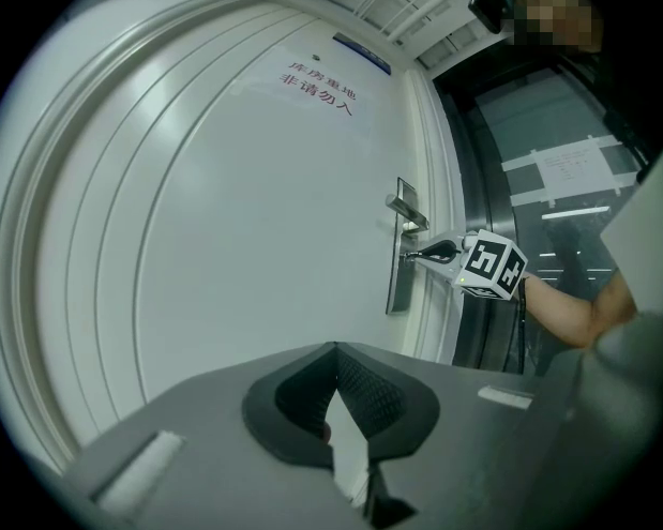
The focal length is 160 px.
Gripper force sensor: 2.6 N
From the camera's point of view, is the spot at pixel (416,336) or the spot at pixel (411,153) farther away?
The spot at pixel (411,153).
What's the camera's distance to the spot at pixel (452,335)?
421 mm.
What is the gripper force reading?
The gripper force reading is 2.6 N.
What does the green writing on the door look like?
The writing is red, in Chinese characters.
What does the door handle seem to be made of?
Shiny metal.
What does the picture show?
A fisheye view over a dark gripper shows a white door with red Chinese writing, while a person at the right holds a device with a patterned cube on it near the door handle.
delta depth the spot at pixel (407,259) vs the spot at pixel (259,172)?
129 mm.
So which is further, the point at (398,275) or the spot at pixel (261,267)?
The point at (398,275).
